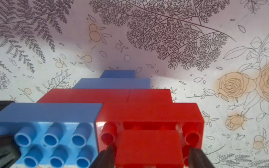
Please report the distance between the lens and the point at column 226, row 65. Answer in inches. Estimated at 5.7 in.
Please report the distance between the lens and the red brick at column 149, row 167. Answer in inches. Estimated at 3.2 in.
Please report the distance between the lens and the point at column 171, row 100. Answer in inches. Estimated at 4.6 in.
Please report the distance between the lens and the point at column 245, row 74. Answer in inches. Estimated at 5.7 in.
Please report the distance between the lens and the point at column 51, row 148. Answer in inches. Estimated at 4.4 in.
